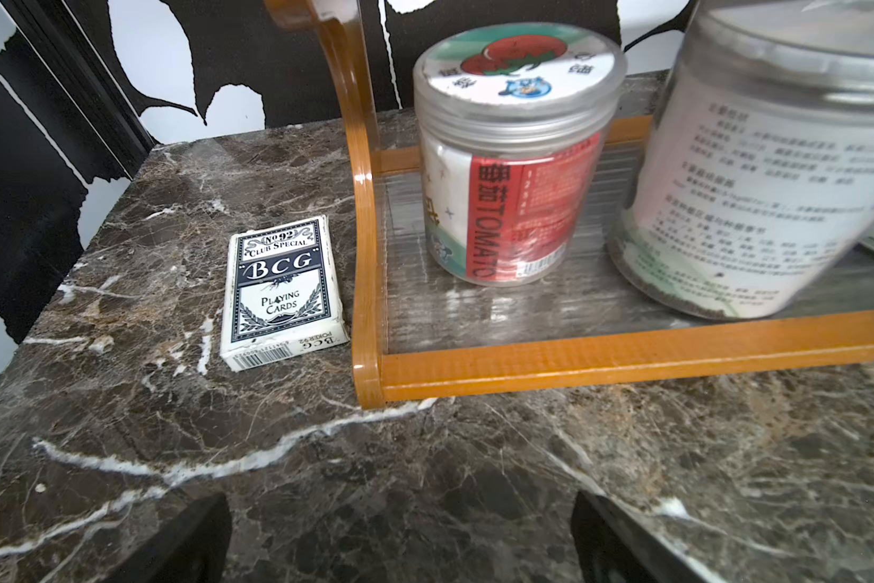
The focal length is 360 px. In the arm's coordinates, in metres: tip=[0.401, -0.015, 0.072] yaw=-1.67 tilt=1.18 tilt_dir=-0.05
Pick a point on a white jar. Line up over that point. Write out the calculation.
White jar: at (514, 87)
Where the gripper would land: (418, 549)
Gap right in the image ~ 0.046 m
Gap up in the image ~ 0.119 m
Image right, in the arm's axes = (cos(yaw), sin(yaw)) = (cos(-1.67), sin(-1.67)) = (-0.099, -0.995)
Image up, in the arm's axes = (-sin(yaw), cos(yaw)) = (0.995, -0.099)
Move = gap right * image right + gap up * image up = 0.046 * (-0.099, -0.995) + 0.119 * (0.995, -0.099) = (0.114, -0.058) m
Goal = tip + move = (0.401, -0.015) + (0.114, -0.058) = (0.515, -0.073) m
Length of the move = sqrt(0.114**2 + (-0.058)**2) = 0.128 m
Lined up before the move (within 0.02 m)? 0.128 >= 0.02, so no
